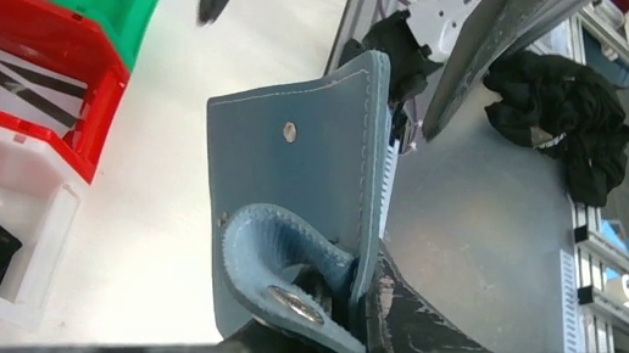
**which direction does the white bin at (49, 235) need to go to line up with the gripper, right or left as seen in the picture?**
right

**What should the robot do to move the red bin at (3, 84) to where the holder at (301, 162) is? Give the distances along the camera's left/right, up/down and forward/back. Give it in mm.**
right: 287; down: 78; back: 317

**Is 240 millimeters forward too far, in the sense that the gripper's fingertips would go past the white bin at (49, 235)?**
yes

